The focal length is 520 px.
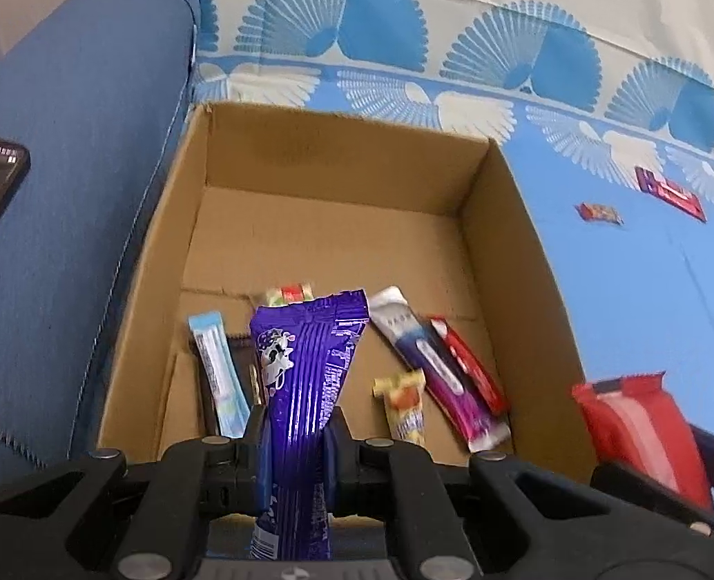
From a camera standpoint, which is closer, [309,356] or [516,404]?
[309,356]

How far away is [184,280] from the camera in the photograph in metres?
0.42

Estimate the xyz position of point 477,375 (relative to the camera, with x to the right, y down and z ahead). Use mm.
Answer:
(97, 68, 401)

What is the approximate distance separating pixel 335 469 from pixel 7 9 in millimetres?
1091

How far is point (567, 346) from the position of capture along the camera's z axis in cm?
33.1

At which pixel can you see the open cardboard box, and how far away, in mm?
(512, 219), 426 mm

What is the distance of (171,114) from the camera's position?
52.8 centimetres

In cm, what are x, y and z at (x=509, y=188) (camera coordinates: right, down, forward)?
(13.6, -8.9, 43.5)

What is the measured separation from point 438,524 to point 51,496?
0.226 feet

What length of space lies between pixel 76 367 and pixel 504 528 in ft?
1.00

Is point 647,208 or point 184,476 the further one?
point 647,208

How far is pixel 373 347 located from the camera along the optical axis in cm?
42.0

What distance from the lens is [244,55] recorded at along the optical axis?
66.2cm

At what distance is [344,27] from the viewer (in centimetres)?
65.8

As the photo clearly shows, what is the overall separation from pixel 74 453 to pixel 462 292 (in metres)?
0.35

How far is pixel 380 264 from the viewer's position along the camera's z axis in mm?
479

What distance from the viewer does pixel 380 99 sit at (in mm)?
705
